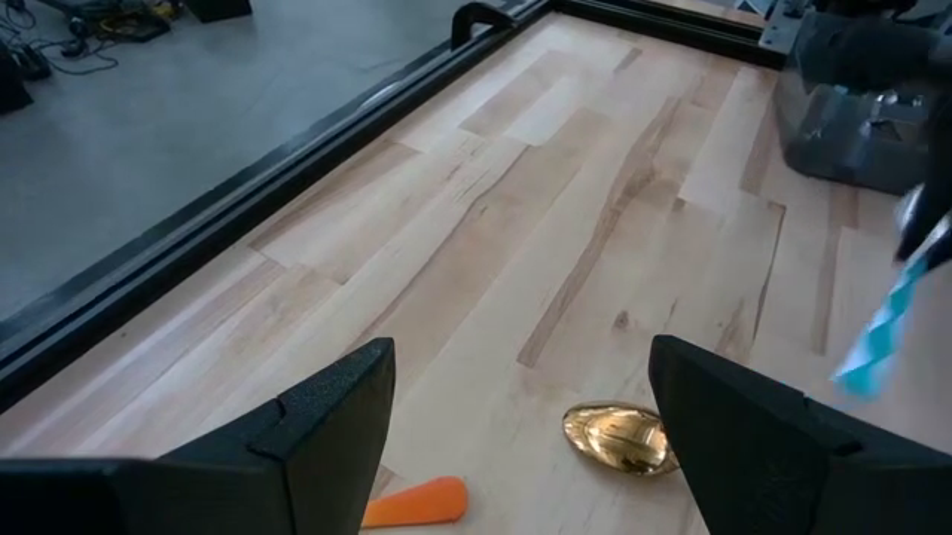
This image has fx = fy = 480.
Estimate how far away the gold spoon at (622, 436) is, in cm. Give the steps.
Real span ≈ 3.9 cm
Endpoints: (614, 467), (632, 404)
Apparent span = √((632 − 614)² + (467 − 404)²) = 66 px
Distance = focal length × real span ÷ apparent span = 480 × 3.9 ÷ 66 = 28.4 cm
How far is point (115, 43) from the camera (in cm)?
258.7
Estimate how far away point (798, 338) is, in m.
0.328
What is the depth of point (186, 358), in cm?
30.1
